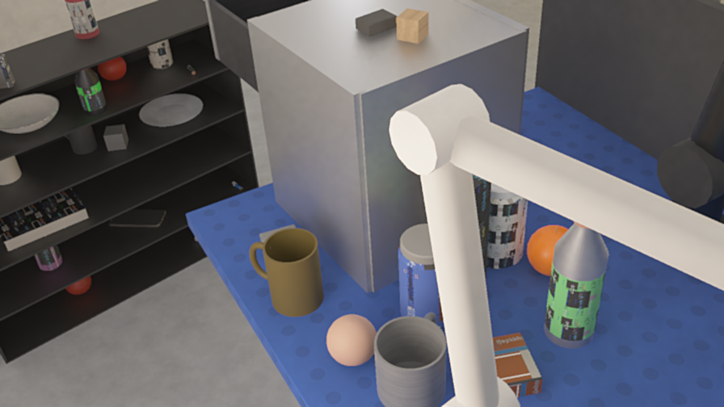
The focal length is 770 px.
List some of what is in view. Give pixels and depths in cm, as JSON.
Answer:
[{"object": "mug", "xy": [294, 278], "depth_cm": 104.5}, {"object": "bottle", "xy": [575, 287], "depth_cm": 95.0}, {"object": "block", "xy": [376, 22], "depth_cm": 103.7}]

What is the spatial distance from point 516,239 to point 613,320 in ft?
0.57

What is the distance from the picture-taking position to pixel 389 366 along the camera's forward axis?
901 mm

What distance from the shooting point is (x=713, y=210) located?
108.9 centimetres

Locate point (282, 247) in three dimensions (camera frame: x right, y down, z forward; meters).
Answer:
(-0.115, 0.063, 1.101)

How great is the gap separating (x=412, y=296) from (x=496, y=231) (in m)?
0.17

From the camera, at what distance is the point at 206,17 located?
2.06 meters

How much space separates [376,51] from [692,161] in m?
0.46

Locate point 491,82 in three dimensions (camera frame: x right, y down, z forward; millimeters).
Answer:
(176, -164, 1041)

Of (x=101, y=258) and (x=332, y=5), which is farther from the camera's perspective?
(x=101, y=258)

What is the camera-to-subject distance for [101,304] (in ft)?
7.41

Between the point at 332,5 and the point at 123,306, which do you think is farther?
the point at 123,306

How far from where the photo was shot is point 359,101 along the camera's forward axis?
92.8 centimetres

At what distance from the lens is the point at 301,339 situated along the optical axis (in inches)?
41.58

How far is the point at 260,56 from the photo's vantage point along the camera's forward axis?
44.03 inches

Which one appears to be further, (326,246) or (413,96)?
(326,246)

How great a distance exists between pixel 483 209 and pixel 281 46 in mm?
352

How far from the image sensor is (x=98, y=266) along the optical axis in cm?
217.0
